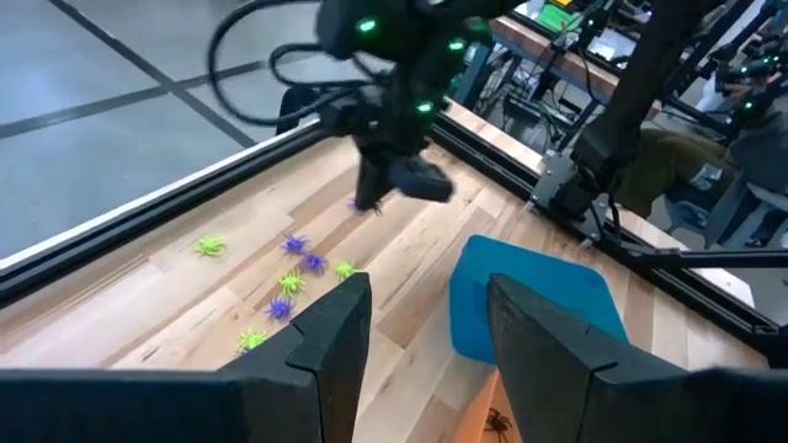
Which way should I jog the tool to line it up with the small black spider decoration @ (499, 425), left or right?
I'm going with right.
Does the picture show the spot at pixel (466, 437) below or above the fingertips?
In the picture, the spot at pixel (466, 437) is below the fingertips.
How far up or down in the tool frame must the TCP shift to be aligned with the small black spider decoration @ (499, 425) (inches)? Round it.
It's 10 in down in the gripper's frame.
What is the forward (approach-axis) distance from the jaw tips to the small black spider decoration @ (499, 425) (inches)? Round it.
8 in ahead.
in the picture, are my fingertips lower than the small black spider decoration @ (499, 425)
No.
